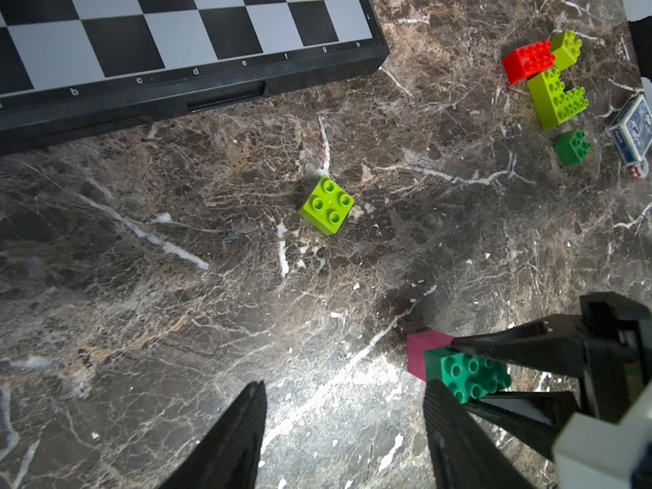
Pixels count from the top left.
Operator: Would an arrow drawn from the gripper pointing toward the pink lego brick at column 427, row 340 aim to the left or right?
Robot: Right.
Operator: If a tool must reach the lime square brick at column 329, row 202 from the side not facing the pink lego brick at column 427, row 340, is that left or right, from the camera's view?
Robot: Left.
